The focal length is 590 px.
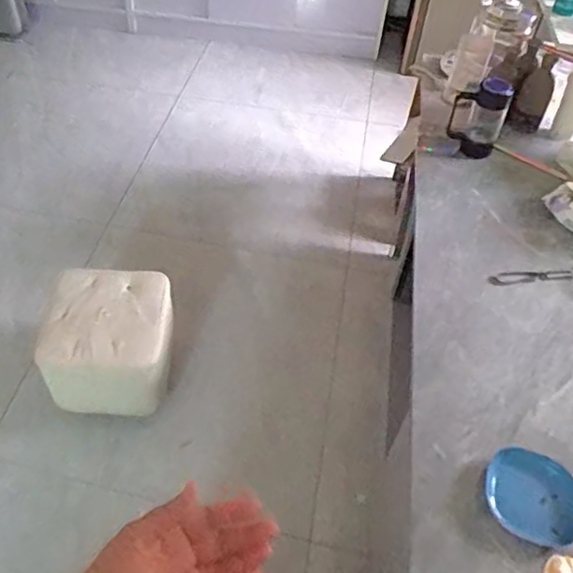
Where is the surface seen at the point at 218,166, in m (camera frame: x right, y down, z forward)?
(-0.246, -0.434, 2.064)

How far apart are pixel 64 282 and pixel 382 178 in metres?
1.194

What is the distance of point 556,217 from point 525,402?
45.2 cm

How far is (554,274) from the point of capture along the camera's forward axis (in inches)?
47.50

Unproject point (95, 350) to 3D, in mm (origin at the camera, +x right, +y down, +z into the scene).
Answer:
(-430, 142, 1303)

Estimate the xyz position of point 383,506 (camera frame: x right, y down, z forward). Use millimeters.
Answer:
(205, 475, 1376)

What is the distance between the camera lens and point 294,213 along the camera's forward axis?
195.4 cm

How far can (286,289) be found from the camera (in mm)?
1803

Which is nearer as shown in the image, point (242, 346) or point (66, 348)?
point (66, 348)

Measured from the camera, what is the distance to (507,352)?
109.6 cm

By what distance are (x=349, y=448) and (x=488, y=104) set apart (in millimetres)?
850

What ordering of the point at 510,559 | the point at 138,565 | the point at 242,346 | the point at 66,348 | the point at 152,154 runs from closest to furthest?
1. the point at 138,565
2. the point at 510,559
3. the point at 66,348
4. the point at 242,346
5. the point at 152,154

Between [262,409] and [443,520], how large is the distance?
707mm

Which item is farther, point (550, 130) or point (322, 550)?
point (550, 130)

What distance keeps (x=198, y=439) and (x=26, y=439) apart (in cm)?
41.7

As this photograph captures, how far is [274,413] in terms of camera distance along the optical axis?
1.558 metres

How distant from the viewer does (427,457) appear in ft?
3.167

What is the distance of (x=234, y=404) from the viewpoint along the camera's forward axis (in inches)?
61.04

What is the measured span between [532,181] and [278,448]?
877mm

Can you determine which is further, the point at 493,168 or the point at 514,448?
the point at 493,168

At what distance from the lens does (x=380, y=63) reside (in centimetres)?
253.6

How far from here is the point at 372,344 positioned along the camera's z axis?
1.542 m

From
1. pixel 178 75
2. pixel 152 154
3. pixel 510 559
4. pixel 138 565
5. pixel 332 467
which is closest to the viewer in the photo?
pixel 138 565
